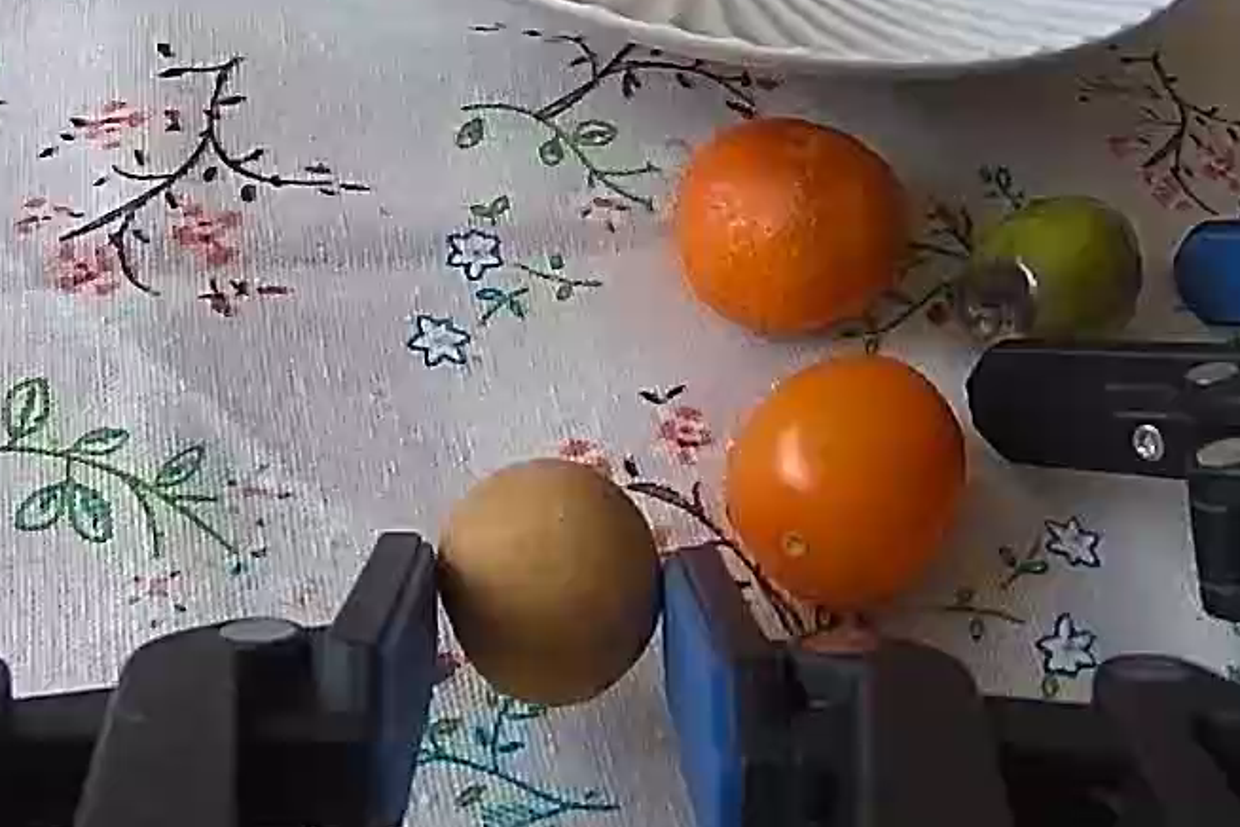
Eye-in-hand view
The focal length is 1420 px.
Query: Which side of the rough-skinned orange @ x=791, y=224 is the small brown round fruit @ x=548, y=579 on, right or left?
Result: left
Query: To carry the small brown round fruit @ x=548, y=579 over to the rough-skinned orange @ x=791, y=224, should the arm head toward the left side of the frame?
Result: no
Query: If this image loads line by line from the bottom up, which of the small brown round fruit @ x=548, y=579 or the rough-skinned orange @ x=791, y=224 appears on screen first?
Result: the small brown round fruit
